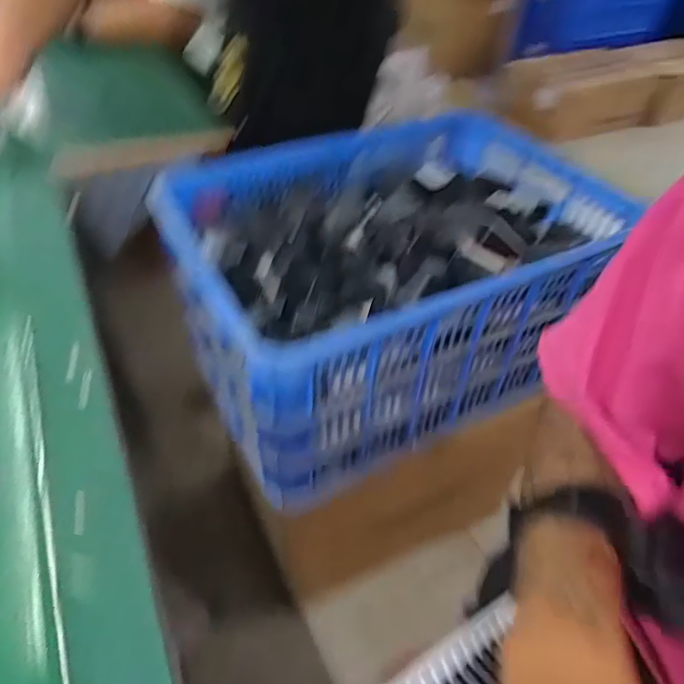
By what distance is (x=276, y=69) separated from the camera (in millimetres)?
1471

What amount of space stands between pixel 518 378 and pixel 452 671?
55.1cm

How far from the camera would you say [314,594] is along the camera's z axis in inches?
39.18

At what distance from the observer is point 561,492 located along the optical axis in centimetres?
31.4

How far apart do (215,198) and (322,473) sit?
43.0 centimetres

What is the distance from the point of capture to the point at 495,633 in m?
0.365

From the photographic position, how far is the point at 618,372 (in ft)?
0.936

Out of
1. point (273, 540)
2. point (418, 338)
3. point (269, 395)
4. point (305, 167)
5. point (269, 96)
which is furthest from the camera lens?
point (269, 96)

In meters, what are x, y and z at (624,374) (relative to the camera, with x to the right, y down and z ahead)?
(0.150, 0.017, 0.284)

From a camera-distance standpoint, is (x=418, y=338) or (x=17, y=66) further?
(x=17, y=66)

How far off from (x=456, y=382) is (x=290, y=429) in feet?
0.874

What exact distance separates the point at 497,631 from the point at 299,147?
2.313ft

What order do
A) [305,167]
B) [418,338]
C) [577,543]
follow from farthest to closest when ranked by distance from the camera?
[305,167], [418,338], [577,543]

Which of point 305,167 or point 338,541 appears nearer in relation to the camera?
point 305,167

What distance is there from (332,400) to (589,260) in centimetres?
35.8

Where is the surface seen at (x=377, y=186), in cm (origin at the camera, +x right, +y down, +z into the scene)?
(5.9, -26.4, 89.7)

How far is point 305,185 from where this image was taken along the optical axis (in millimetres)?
837

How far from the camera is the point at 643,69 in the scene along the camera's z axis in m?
2.164

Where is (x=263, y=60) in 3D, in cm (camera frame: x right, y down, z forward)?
(-21.5, -77.1, 143.5)

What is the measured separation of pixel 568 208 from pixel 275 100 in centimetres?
106.9

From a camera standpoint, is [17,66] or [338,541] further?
[338,541]

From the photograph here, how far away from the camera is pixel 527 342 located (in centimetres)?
76.5

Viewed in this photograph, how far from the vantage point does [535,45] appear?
2490 millimetres
